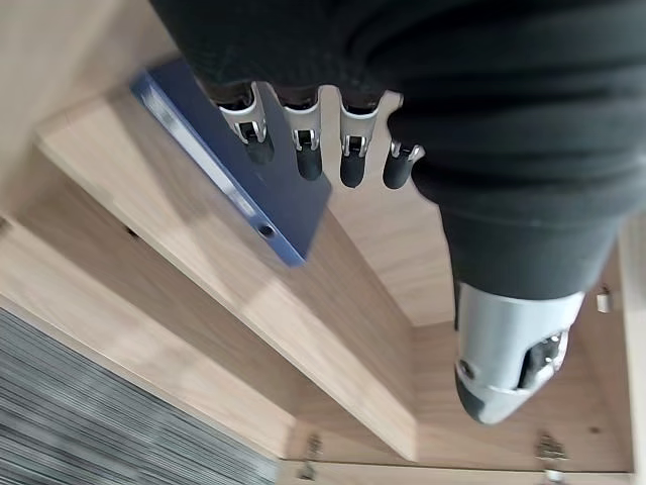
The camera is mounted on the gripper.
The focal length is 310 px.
Query: depth check: point 399,434 beyond point 384,58? (Y/N)
Result: Y.
Query: Distance of point 114,358 from the lens in cm?
Result: 61
Query: Estimate how far from the lens point 67,459 is. Report lengths in cm.
Result: 56
